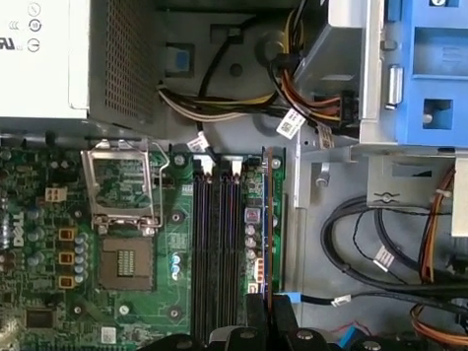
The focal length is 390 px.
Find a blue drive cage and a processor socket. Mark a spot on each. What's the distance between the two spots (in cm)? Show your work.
Blue drive cage: pixel (452, 43), depth ≈ 14.4 cm
Processor socket: pixel (124, 262), depth ≈ 29.9 cm
Difference in the image plane ≈ 20.2 cm
Depth difference = 29.9 − 14.4 = 15.5 cm
Distance = √(difference in the image plane² + depth difference²) = √(20.2² + 15.5²) = 25.5 cm
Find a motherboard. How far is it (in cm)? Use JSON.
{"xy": [44, 271], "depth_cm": 30.0}
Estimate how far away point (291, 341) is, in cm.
11.3
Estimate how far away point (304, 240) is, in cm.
31.3
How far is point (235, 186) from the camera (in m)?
0.290
